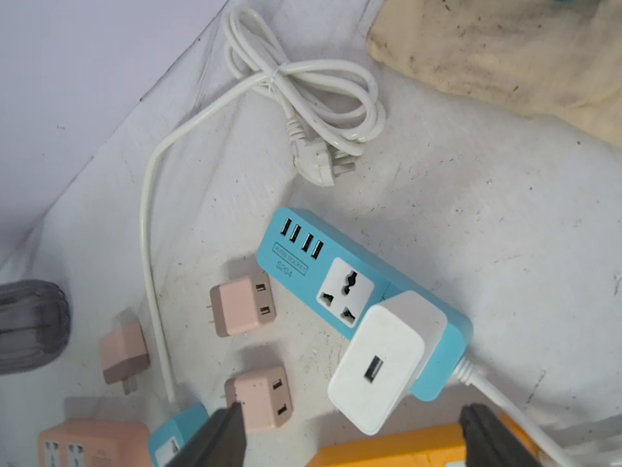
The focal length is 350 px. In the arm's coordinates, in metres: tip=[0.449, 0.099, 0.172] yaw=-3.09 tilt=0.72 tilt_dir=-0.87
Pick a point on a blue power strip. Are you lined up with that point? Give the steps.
Blue power strip: at (311, 257)
Going straight down, the gripper lands at: (421, 362)
Error right in the image ≈ -0.096 m
Error up in the image ≈ 0.045 m
Image right, in the arm's axes = (cos(yaw), sin(yaw)) = (cos(-3.09), sin(-3.09)) = (-0.999, -0.052)
Image up, in the arm's axes = (-sin(yaw), cos(yaw)) = (0.052, -0.999)
Move = error right * image right + error up * image up = -0.096 * (-0.999, -0.052) + 0.045 * (0.052, -0.999) = (0.098, -0.040) m
Goal = tip + move = (0.449, 0.099) + (0.098, -0.040) = (0.547, 0.059) m
Distance to move = sqrt(0.098^2 + (-0.040)^2) = 0.106 m
Lined up (within 0.02 m)? 0.106 >= 0.02, so no
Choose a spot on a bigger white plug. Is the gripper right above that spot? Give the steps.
Bigger white plug: at (403, 326)
Going straight down, the gripper lands at: (421, 362)
Error right in the image ≈ -0.008 m
Error up in the image ≈ 0.014 m
Image right, in the arm's axes = (cos(yaw), sin(yaw)) = (cos(-3.09), sin(-3.09)) = (-0.999, -0.052)
Image up, in the arm's axes = (-sin(yaw), cos(yaw)) = (0.052, -0.999)
Move = error right * image right + error up * image up = -0.008 * (-0.999, -0.052) + 0.014 * (0.052, -0.999) = (0.009, -0.014) m
Goal = tip + move = (0.449, 0.099) + (0.009, -0.014) = (0.458, 0.085) m
Distance to move = sqrt(0.009^2 + (-0.014)^2) = 0.017 m
Lined up (within 0.02 m)? 0.017 < 0.02, so yes
